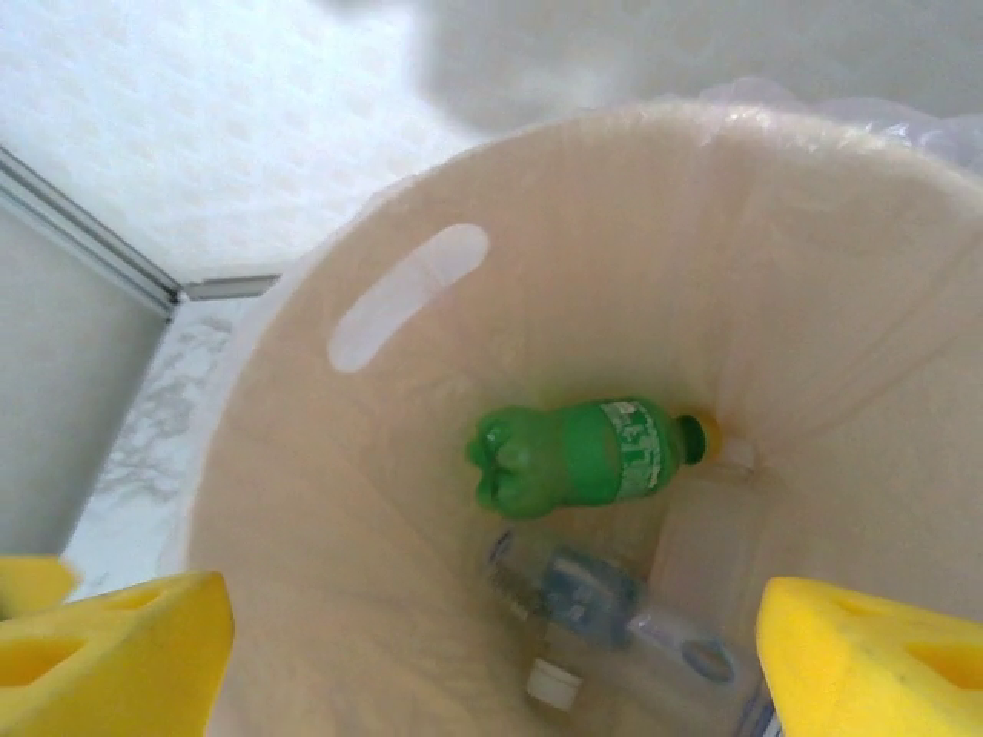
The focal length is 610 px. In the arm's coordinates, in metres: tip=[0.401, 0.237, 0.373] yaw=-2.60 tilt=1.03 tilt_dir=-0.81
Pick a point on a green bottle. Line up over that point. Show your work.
Green bottle: pixel (585, 458)
Going straight down, the gripper lands at: (685, 713)
Error right in the picture ~ -0.025 m
Error up in the picture ~ 0.116 m
Picture right, in the arm's axes = (cos(yaw), sin(yaw)) = (cos(-2.60), sin(-2.60)) = (-0.857, -0.516)
Picture up, in the arm's axes = (-sin(yaw), cos(yaw)) = (0.516, -0.857)
Move = error right * picture right + error up * picture up = -0.025 * (-0.857, -0.516) + 0.116 * (0.516, -0.857) = (0.081, -0.087) m
Goal = tip + move = (0.401, 0.237) + (0.081, -0.087) = (0.482, 0.150) m
Length of the move = sqrt(0.081**2 + (-0.087)**2) = 0.119 m
Lined up before the move (within 0.02 m)? 0.119 >= 0.02, so no
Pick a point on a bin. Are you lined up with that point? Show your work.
Bin: pixel (383, 505)
Going straight down, the gripper lands at: (685, 713)
Error right in the picture ~ -0.115 m
Error up in the picture ~ 0.083 m
Picture right, in the arm's axes = (cos(yaw), sin(yaw)) = (cos(-2.60), sin(-2.60)) = (-0.857, -0.516)
Picture up, in the arm's axes = (-sin(yaw), cos(yaw)) = (0.516, -0.857)
Move = error right * picture right + error up * picture up = -0.115 * (-0.857, -0.516) + 0.083 * (0.516, -0.857) = (0.141, -0.012) m
Goal = tip + move = (0.401, 0.237) + (0.141, -0.012) = (0.542, 0.225) m
Length of the move = sqrt(0.141**2 + (-0.012)**2) = 0.142 m
Lined up (within 0.02 m)? 0.142 >= 0.02, so no
